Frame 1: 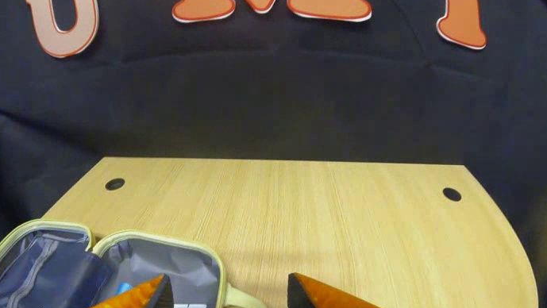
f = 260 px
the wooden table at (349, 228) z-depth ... 450 mm
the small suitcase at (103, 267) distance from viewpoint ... 282 mm
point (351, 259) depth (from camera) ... 384 mm
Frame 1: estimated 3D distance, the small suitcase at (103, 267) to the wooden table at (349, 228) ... 432 mm
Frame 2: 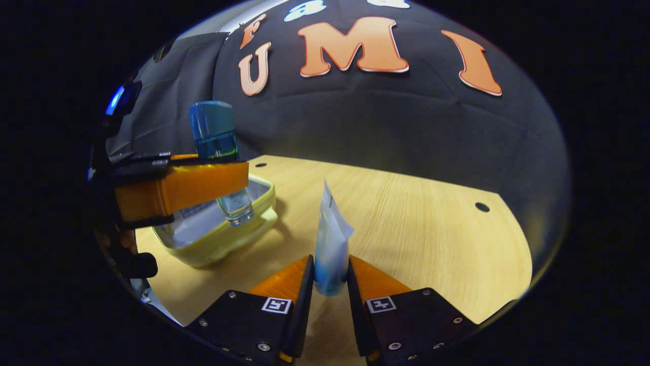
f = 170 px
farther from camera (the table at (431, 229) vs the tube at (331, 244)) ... The table
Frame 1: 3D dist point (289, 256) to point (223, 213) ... 164 mm
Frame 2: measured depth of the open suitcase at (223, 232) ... 205 mm
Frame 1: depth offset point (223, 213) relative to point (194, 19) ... 89 mm
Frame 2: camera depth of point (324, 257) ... 107 mm
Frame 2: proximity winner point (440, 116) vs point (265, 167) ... Point (440, 116)
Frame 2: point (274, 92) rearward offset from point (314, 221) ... 189 mm
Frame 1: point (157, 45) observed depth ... 420 mm
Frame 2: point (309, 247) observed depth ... 271 mm
